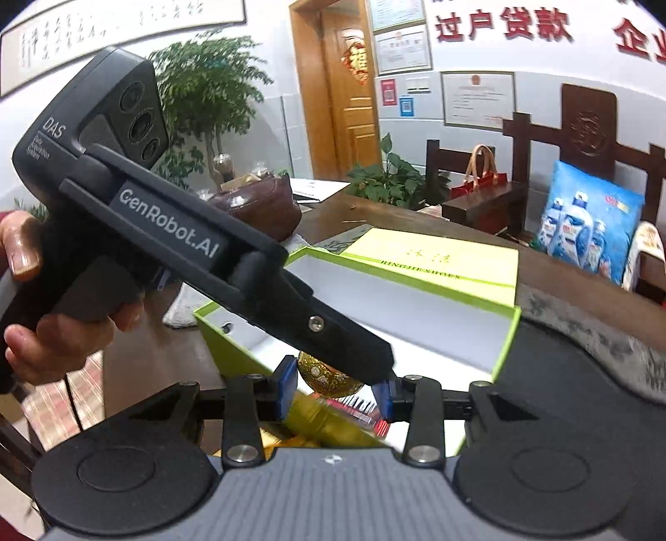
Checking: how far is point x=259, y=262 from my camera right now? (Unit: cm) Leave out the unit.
8.1
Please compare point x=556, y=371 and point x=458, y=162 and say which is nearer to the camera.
point x=556, y=371
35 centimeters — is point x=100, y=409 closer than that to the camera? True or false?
false
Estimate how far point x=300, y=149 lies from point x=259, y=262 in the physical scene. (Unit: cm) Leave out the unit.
279.4
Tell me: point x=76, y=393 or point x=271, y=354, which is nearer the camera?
point x=271, y=354
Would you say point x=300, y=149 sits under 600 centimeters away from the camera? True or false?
true
